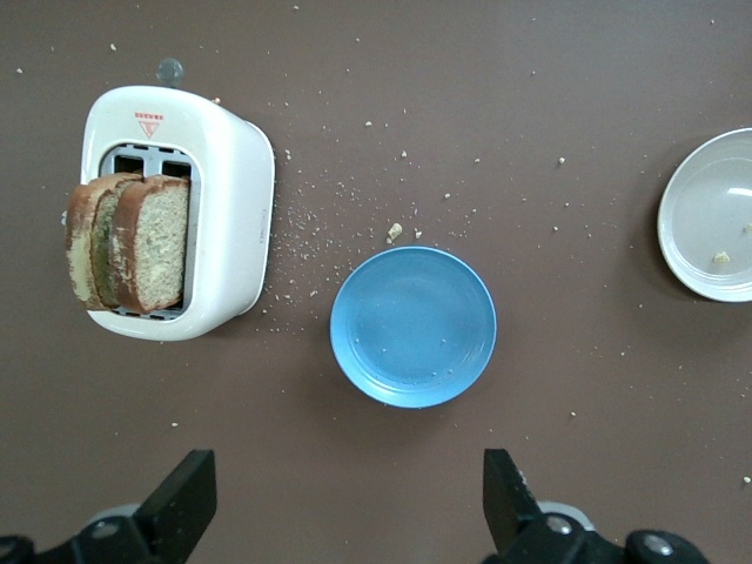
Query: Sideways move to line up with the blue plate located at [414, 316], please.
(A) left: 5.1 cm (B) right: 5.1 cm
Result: (B) right: 5.1 cm
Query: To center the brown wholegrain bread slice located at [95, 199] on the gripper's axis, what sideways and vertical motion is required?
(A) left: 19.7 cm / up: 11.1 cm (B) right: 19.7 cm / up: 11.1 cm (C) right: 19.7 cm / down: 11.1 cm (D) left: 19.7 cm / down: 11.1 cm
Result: (A) left: 19.7 cm / up: 11.1 cm
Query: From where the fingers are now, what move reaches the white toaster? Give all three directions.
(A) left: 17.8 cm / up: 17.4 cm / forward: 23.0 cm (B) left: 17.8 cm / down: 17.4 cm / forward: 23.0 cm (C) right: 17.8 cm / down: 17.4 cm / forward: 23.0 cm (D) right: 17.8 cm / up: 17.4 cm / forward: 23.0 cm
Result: (A) left: 17.8 cm / up: 17.4 cm / forward: 23.0 cm
